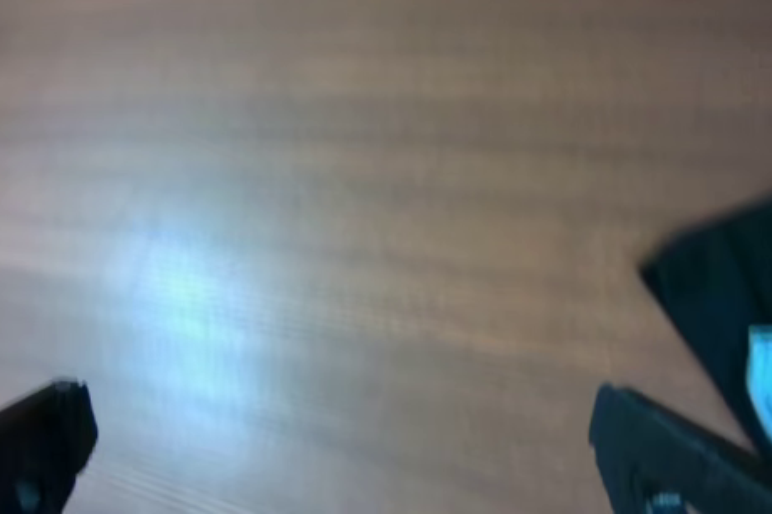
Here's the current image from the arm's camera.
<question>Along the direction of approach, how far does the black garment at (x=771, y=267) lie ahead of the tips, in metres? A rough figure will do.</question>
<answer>~0.20 metres.</answer>
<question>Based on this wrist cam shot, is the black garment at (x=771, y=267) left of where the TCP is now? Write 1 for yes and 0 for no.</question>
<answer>0</answer>
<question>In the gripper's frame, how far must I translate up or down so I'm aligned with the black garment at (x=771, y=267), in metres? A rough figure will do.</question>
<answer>Down by 0.09 metres.</answer>
